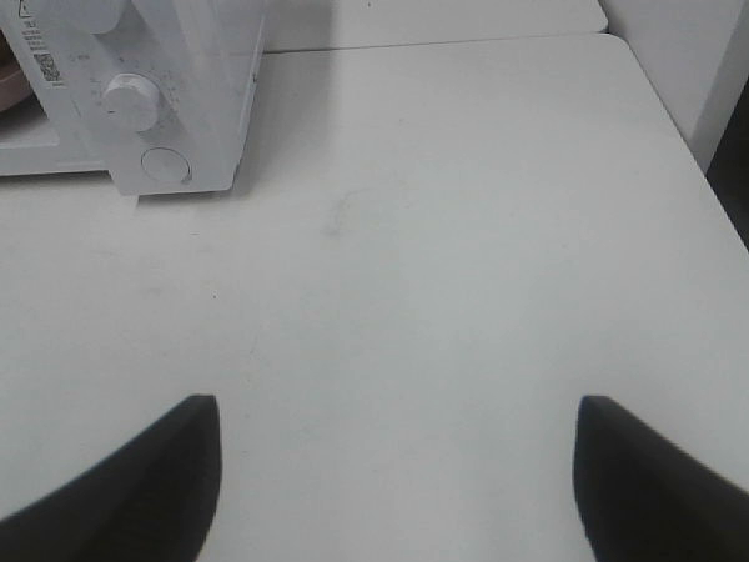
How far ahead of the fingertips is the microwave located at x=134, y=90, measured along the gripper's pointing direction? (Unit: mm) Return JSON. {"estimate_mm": 347}
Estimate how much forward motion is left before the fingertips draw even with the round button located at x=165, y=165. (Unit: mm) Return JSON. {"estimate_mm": 398}
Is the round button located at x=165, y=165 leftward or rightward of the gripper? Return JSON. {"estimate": "left"}
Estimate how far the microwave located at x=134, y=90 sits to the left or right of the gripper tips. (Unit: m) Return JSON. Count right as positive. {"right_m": -0.174}
